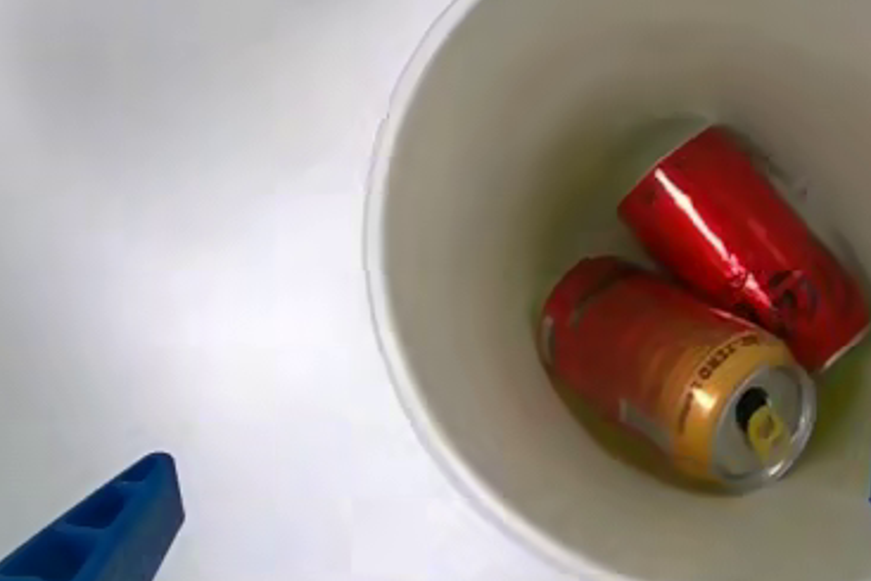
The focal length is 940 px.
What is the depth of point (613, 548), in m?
0.258
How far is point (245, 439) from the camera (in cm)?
49.4
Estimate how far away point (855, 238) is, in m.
0.418
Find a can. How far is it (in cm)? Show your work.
Position in the image: (717, 212)
Edge pixels: (652, 161), (867, 333)
Span in pixels = sqrt((867 - 652)**2 + (333 - 161)**2) = 275 px
Real span ~ 11.9 cm
Distance = focal length * real span / span in pixels = 940 * 11.9 / 275 = 40.7 cm
